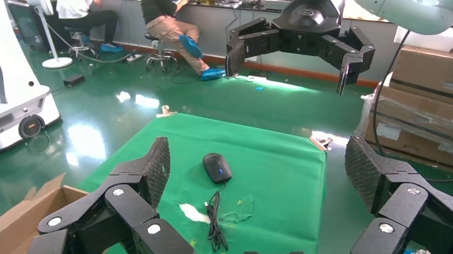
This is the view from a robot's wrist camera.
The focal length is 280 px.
Q1. What would a ruler say the black mouse is, lengthwise?
A1. 88 mm

Q2. What's the black mouse's width?
A2. 57 mm

Q3. camera to the black mouse distance pls
A3. 692 mm

